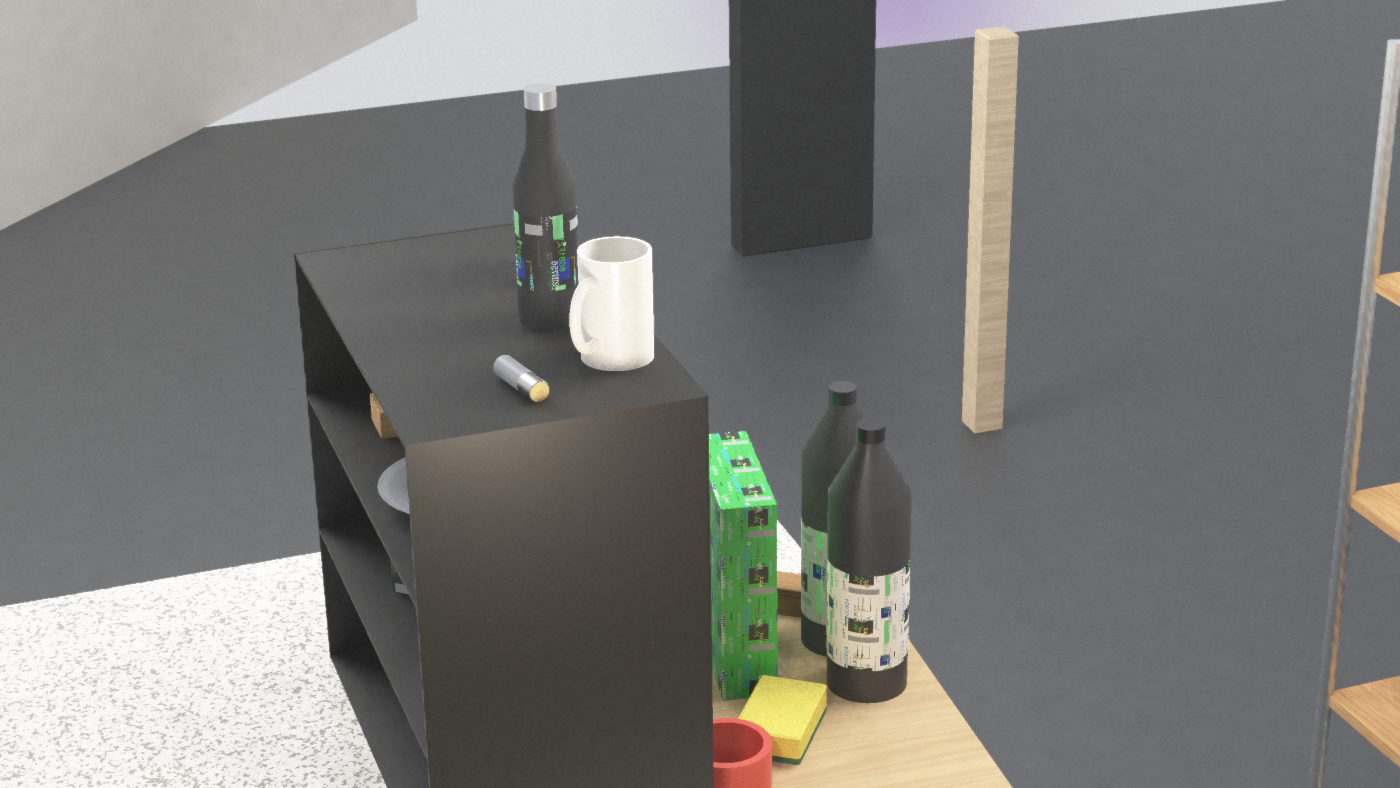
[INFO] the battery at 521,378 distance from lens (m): 2.19
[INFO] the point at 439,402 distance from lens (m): 2.19
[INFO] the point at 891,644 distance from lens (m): 2.60
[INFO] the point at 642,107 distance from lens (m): 6.97
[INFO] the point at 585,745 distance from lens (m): 2.29
